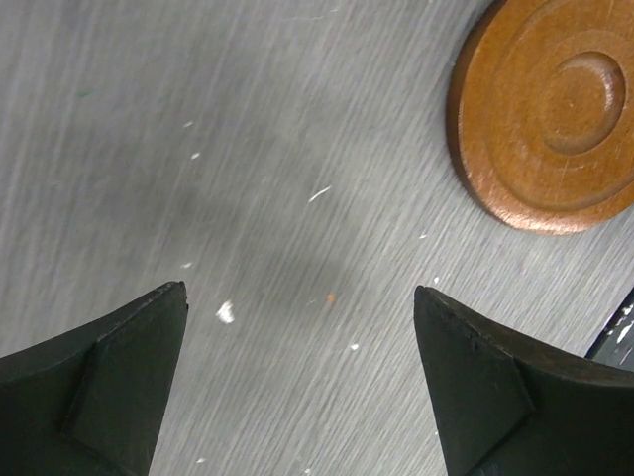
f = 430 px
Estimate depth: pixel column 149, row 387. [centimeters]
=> roughly 11.3 cm
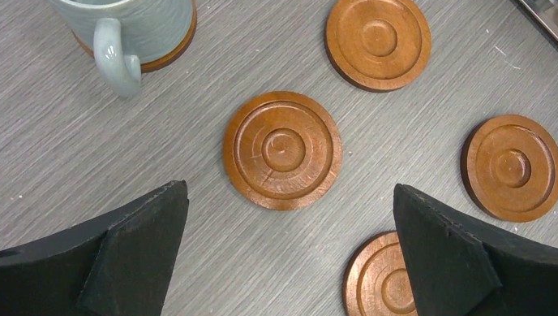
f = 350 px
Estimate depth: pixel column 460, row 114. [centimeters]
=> roughly 35.2 cm
